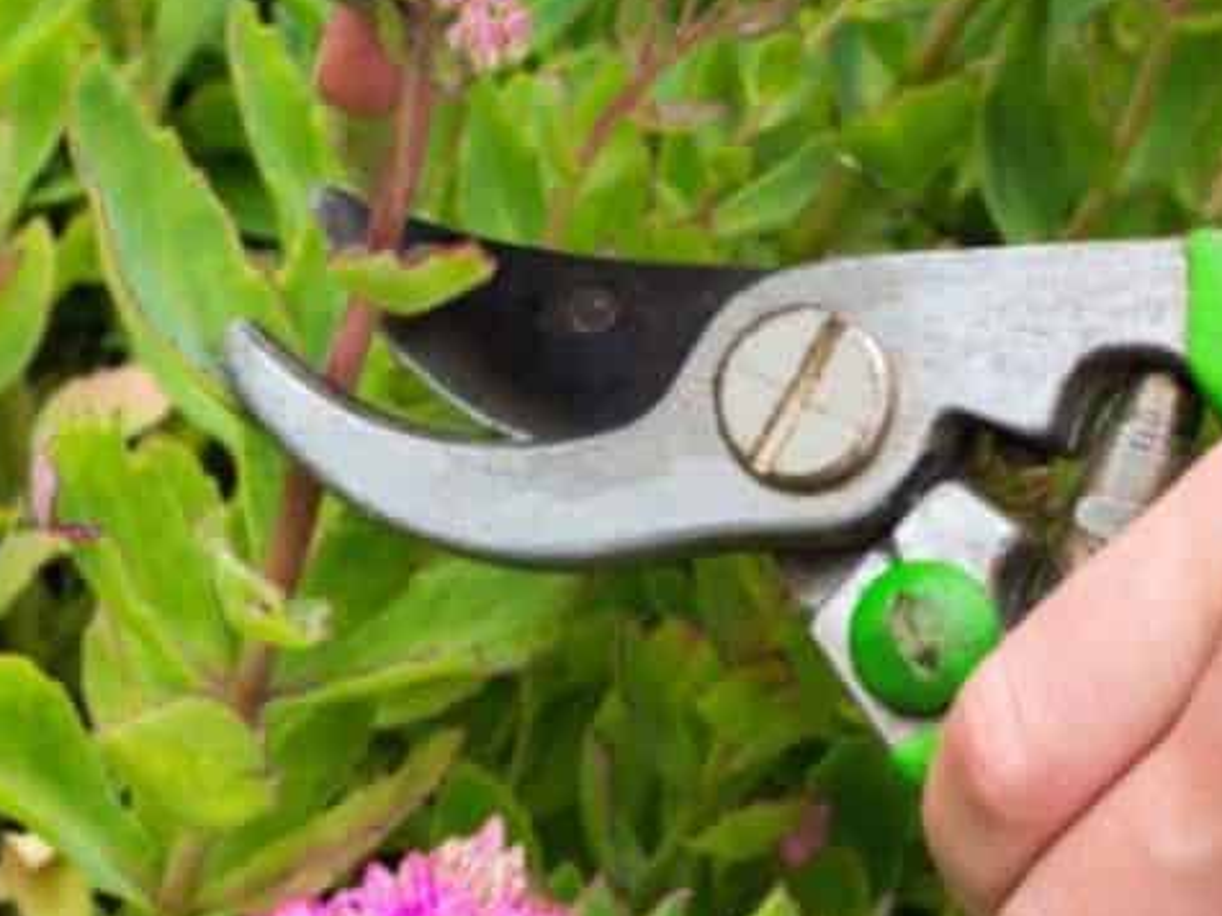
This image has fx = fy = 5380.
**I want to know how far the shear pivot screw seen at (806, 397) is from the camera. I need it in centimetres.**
approximately 61.2 centimetres

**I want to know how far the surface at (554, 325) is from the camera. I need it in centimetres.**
approximately 64.3 centimetres

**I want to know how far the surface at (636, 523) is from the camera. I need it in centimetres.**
approximately 61.6 centimetres

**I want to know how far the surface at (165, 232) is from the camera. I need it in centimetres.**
approximately 67.2 centimetres

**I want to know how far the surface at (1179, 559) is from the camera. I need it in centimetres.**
approximately 56.2 centimetres

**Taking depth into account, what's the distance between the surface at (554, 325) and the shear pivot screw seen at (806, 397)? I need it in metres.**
approximately 0.042 metres

